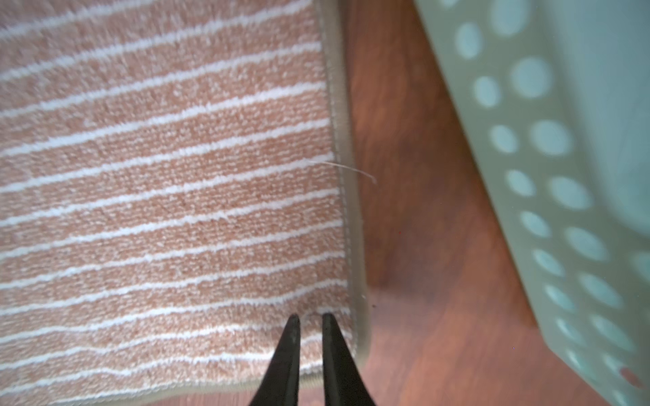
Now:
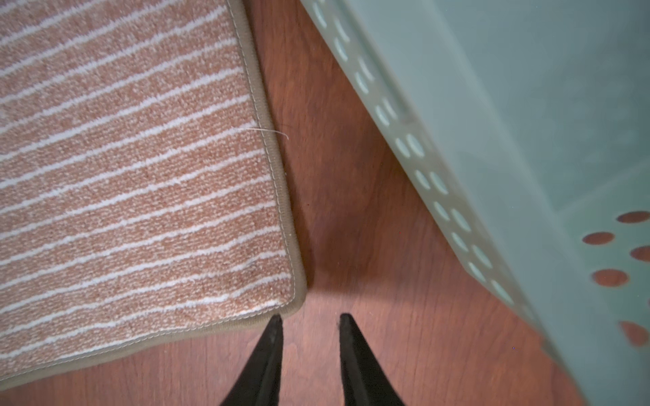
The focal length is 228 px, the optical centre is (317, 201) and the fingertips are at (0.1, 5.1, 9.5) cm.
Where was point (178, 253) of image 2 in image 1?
[217, 299]
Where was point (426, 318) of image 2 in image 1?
[486, 384]
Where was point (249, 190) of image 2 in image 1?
[316, 237]
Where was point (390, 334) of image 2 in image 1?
[447, 396]
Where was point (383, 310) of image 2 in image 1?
[443, 373]
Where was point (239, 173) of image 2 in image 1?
[305, 214]
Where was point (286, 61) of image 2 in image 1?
[380, 81]
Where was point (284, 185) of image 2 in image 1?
[359, 234]
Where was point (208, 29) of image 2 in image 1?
[286, 26]
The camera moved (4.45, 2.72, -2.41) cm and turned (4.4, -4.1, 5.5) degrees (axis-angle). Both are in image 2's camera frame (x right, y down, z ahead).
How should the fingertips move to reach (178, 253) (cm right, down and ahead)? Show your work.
In image 1: (217, 299)
Lens distortion: small
Corrected for the turn = (217, 299) rotated by (-4.4, 4.1, -5.5) degrees = (243, 326)
Disparity in y = 326 − 253 = 73 px
Pixels from centre = 326 − 201 = 125 px
Depth = (focal length × move down − pixels from centre × move ahead) ÷ disparity = (228 × 2.72 − 125 × (-2.41)) ÷ 73 = (620.16 − (-301.25)) ÷ 73 = 921.41 ÷ 73 = 12.6 cm
Right of the camera ≈ -7.7 cm
Down from the camera ≈ 2.7 cm
Offset = (right, down, depth) − fingertips = (-7.7, 2.7, 12.6) − (0.1, 5.1, 9.5) = (-7.8, -2.4, 3.1) cm
Between the fingers? no
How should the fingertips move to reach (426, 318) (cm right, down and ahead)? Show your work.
In image 1: (486, 384)
Lens distortion: small
Corrected for the turn = (486, 384) rotated by (-4.4, 4.1, -5.5) degrees = (546, 407)
Disparity in x = 546 − 426 = 120 px
Pixels from centre = 546 − 317 = 229 px
Depth = (focal length × move right − pixels from centre × move ahead) ÷ disparity = (228 × 4.45 − 229 × (-2.41)) ÷ 120 = (1014.6 − (-551.89)) ÷ 120 = 1566.49 ÷ 120 = 13.1 cm
Right of the camera ≈ 6.2 cm
Down from the camera ≈ 6.3 cm
Offset = (right, down, depth) − fingertips = (6.2, 6.3, 13.1) − (0.1, 5.1, 9.5) = (6.1, 1.2, 3.6) cm
Between the fingers? no
